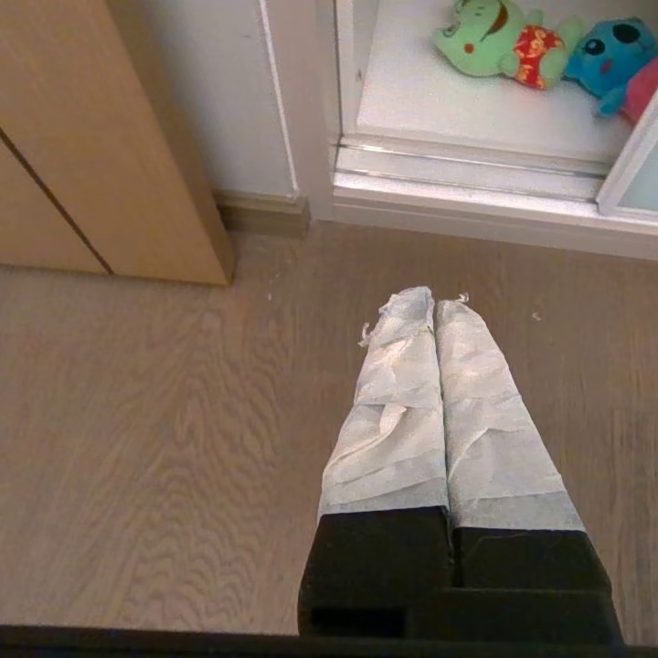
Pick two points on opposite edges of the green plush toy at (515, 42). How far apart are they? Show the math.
True size ≈ 17.8 cm
Edges: (444, 28), (569, 53)
Size in pixels = sqrt((569 - 444)^2 + (53 - 28)^2) = 127 px
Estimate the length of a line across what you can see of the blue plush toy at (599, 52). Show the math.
True size ≈ 9.1 cm
Edges: (581, 39), (633, 76)
Size in pixels = sqrt((633 - 581)^2 + (76 - 39)^2) = 64 px
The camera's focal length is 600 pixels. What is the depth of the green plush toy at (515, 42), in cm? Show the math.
Depth = focal length * true size / size in pixels = 600 * 17.8 / 127 = 84.1 cm
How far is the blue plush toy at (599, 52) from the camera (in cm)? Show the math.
Depth = focal length * true size / size in pixels = 600 * 9.1 / 64 = 85.3 cm
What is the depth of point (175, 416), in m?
0.758
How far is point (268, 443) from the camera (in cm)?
74.7
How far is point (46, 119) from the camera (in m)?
0.524
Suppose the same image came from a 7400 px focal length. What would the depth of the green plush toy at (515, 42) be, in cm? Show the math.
Depth = focal length * true size / size in pixels = 7400 * 17.8 / 127 = 1037.2 cm
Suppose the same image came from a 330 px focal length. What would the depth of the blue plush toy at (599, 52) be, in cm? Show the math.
Depth = focal length * true size / size in pixels = 330 * 9.1 / 64 = 46.9 cm
